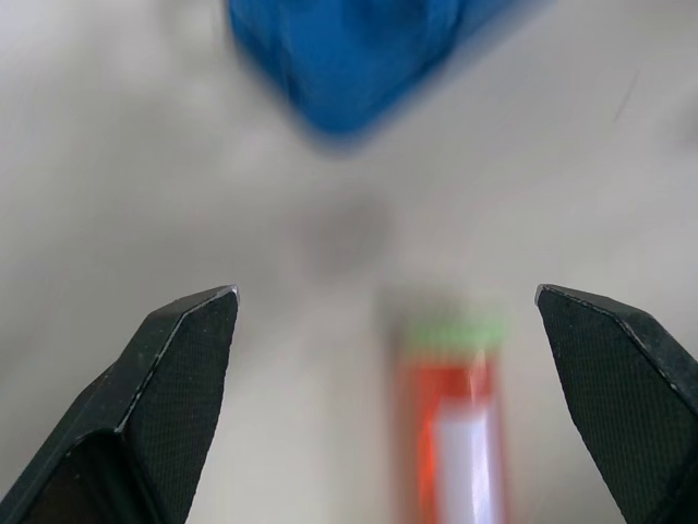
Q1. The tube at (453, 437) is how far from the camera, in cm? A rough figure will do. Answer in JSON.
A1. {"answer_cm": 14}

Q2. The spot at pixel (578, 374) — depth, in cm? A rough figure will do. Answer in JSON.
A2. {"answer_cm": 8}

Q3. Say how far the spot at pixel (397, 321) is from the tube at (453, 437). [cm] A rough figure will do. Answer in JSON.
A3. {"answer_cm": 5}

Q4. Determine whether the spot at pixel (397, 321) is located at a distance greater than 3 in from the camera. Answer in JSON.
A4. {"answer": true}

